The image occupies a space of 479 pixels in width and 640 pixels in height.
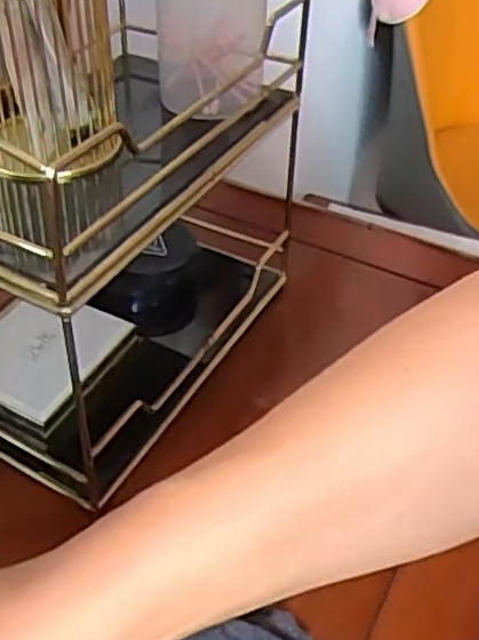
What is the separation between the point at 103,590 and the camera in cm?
25.2

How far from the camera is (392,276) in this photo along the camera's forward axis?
62.1cm

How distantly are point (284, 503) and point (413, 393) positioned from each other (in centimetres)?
5.7

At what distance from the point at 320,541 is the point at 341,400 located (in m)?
0.048

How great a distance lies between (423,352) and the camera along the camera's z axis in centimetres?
26.8

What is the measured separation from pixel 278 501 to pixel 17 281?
156 mm

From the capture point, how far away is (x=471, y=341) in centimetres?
26.3

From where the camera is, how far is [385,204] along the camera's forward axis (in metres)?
1.546

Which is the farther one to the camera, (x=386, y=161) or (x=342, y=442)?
(x=386, y=161)

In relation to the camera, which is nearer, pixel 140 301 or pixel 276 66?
pixel 276 66

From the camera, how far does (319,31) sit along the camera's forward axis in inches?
49.72

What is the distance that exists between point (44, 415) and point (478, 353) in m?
0.283

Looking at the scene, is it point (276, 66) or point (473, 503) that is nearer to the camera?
point (473, 503)

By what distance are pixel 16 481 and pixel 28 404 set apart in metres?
0.047

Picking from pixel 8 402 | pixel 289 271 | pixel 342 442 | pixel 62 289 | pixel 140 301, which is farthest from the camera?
pixel 289 271

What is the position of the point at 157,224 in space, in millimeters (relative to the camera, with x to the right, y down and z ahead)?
(-42, -49, 378)

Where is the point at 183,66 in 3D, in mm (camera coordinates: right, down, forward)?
(-35, -160, 462)

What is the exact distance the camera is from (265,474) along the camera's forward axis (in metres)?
0.259

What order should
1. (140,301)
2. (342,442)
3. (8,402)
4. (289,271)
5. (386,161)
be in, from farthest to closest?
1. (386,161)
2. (289,271)
3. (140,301)
4. (8,402)
5. (342,442)

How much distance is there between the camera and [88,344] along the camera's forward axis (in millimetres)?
512

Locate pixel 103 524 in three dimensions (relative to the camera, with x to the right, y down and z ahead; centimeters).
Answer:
(-4.8, 7.2, 27.0)

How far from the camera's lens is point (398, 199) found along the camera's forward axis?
154.1 centimetres

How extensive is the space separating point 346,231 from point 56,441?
0.321 meters
